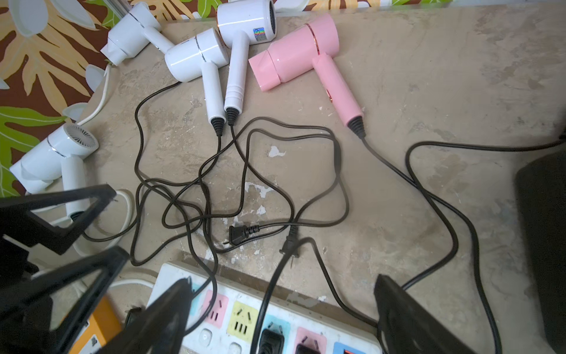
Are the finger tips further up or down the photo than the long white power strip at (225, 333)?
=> up
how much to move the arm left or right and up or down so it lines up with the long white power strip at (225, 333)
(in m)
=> left 0.071m and down 0.183m
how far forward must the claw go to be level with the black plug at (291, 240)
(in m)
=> 0.150m
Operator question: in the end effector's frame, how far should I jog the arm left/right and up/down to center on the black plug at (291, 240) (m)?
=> right 0.013m and down 0.111m
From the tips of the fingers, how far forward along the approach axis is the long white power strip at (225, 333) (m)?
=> 0.075m
